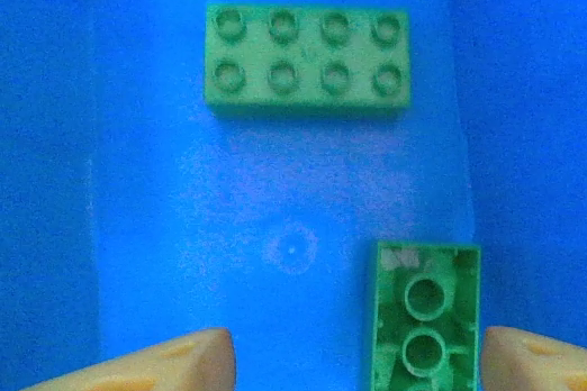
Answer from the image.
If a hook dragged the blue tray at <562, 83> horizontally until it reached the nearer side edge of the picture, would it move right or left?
right
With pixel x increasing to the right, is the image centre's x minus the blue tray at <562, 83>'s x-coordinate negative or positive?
negative
